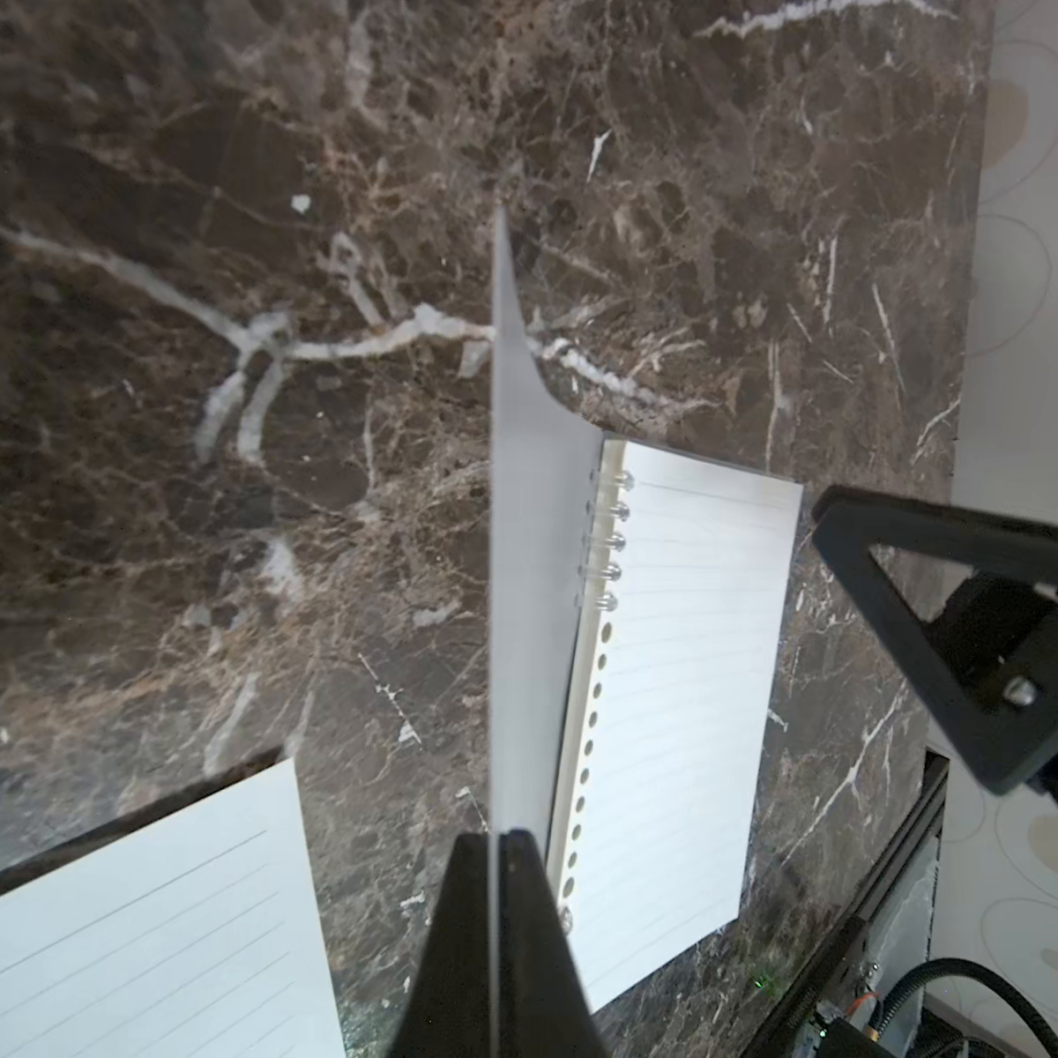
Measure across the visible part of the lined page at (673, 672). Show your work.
Actual size ≈ 20.9 cm
Edges: (625, 989), (706, 462)
Size in the image = sqrt((706 - 625)^2 + (989 - 462)^2) = 533 px
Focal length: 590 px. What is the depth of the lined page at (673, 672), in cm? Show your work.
Distance = focal length * actual size / size in the image = 590 * 20.9 / 533 = 23.1 cm
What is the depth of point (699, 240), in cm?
22.2
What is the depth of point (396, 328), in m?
0.15
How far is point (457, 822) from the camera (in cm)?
18.3
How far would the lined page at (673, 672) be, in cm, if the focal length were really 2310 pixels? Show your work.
Distance = focal length * actual size / size in the image = 2310 * 20.9 / 533 = 90.6 cm
